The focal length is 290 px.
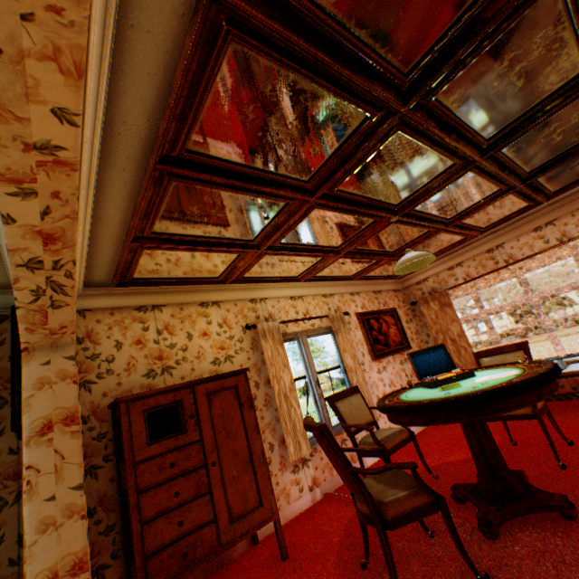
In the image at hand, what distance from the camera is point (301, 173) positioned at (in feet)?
7.85

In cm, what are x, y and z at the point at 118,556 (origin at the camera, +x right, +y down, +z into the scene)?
(-155, 244, 264)

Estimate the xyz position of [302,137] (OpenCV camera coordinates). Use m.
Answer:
(0.09, -1.07, 2.04)

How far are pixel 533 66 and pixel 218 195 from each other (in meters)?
2.43

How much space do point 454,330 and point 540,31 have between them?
555 cm

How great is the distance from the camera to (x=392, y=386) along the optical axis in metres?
5.69

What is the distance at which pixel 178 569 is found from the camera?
2.31 meters

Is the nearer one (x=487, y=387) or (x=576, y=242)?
(x=487, y=387)

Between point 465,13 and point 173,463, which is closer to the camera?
point 465,13

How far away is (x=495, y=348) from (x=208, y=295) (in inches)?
162

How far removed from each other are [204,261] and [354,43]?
98.5 inches

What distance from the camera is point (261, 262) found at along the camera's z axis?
390cm

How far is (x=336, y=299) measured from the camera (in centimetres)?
576

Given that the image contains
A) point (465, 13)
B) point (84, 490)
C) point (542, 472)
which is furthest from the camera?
point (542, 472)

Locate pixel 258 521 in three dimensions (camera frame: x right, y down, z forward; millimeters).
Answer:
(-299, 2225, 2775)

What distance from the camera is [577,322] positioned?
55.2 m

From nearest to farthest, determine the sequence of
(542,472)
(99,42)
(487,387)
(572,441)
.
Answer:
1. (99,42)
2. (487,387)
3. (542,472)
4. (572,441)

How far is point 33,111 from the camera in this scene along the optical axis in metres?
1.02

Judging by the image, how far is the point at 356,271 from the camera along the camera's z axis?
557cm

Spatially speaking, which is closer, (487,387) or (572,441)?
(487,387)

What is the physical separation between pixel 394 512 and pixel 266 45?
2940mm

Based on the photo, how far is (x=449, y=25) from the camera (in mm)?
1574

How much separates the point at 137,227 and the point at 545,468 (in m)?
4.75
